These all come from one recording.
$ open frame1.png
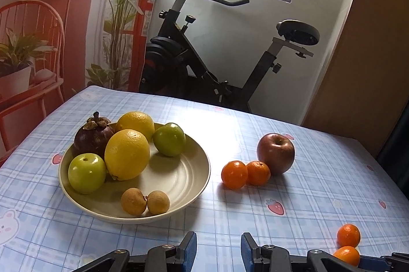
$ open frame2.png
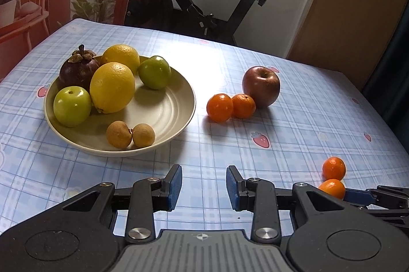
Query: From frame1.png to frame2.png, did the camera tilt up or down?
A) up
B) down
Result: B
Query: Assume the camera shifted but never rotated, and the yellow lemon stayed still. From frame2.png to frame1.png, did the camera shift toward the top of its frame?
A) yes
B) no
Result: A
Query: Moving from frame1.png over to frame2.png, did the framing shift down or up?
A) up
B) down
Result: B
